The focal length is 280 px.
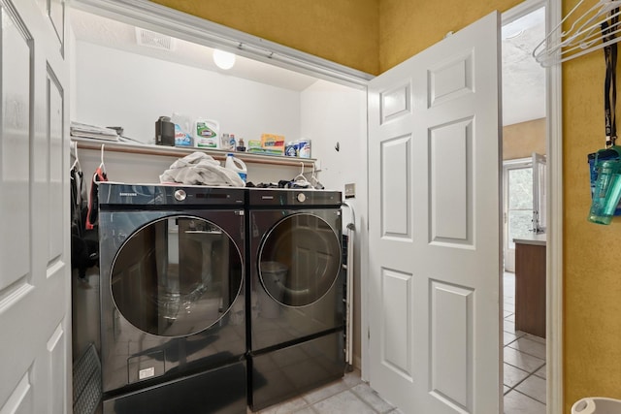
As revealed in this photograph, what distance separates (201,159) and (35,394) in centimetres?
130

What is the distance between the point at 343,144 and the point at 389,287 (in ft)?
3.81

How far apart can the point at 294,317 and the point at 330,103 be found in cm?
177

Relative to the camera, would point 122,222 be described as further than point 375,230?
No

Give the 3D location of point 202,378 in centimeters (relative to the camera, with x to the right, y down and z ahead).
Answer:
(-58, 92, 151)

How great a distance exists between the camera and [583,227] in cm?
105

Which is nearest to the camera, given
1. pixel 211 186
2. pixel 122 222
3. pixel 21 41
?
pixel 21 41

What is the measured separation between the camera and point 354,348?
2.16 meters

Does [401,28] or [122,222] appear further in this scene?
[401,28]

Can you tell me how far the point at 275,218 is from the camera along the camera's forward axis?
1.72 m

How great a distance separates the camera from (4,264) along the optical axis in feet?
1.81

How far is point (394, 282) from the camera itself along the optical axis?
5.51ft

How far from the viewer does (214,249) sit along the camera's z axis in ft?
5.09

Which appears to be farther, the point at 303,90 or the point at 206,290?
the point at 303,90

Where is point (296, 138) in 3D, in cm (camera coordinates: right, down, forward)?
(-15, -71, 290)

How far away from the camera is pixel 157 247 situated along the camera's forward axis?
1.41 meters

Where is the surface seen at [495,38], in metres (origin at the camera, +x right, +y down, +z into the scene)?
(0.77, -0.71, 1.18)

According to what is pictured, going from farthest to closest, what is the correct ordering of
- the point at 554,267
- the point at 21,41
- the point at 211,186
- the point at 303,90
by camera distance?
the point at 303,90 → the point at 211,186 → the point at 554,267 → the point at 21,41

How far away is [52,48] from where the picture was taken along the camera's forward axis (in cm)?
89

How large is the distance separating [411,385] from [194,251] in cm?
141

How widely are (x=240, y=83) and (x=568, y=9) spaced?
2275 mm

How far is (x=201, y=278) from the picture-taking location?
1.52 meters

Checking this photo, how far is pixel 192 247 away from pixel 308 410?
1202mm
